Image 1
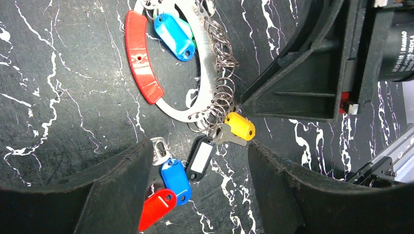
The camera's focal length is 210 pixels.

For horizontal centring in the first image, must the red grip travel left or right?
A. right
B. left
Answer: A
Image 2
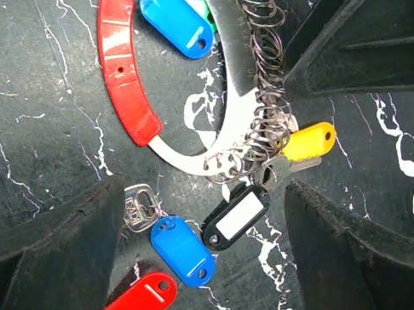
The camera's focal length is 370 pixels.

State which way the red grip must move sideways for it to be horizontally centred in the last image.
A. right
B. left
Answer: A
